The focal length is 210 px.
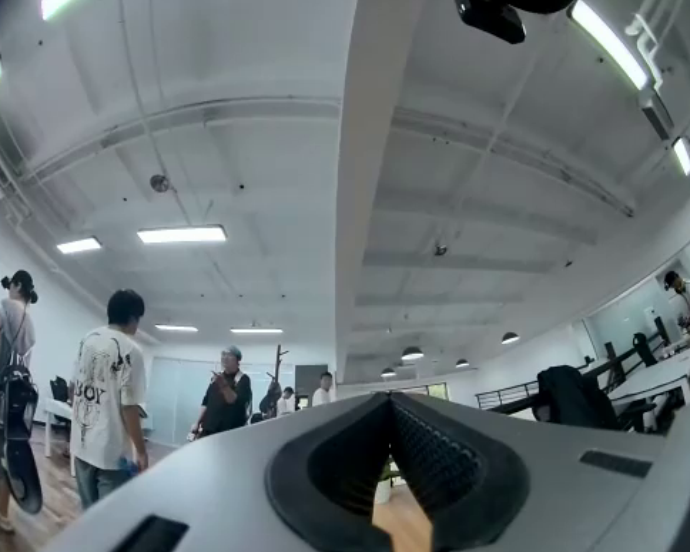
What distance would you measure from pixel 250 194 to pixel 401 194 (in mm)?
1877

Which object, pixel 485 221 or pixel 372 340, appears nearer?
pixel 485 221

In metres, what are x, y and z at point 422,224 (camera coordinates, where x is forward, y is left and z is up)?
(3.087, -1.156, 0.799)

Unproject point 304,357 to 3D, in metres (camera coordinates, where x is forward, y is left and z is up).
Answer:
(5.435, 1.100, -2.091)

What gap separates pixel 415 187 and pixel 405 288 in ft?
8.12

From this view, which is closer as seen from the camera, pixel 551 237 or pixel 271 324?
pixel 551 237

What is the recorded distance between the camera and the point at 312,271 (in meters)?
4.00

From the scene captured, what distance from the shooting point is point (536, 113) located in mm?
1343

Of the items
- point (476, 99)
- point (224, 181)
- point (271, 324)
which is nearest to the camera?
point (476, 99)

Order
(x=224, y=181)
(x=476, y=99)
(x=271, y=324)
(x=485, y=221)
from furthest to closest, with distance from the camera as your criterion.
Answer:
(x=271, y=324) > (x=485, y=221) > (x=224, y=181) > (x=476, y=99)

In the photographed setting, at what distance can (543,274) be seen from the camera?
13.682ft

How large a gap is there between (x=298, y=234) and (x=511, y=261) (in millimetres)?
4229

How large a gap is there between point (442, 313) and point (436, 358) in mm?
2451

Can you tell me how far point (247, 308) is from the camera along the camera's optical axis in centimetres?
511.5

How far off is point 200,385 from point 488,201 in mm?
7206

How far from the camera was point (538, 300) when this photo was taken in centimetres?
449.2

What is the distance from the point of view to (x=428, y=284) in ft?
14.34

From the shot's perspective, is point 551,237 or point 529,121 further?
point 551,237

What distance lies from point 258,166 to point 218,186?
0.61 meters

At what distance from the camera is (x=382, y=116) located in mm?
778

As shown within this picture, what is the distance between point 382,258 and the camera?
3721mm

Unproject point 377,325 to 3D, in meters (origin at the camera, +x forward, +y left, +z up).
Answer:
(5.669, -0.845, -1.353)

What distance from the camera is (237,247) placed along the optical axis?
3.39 m
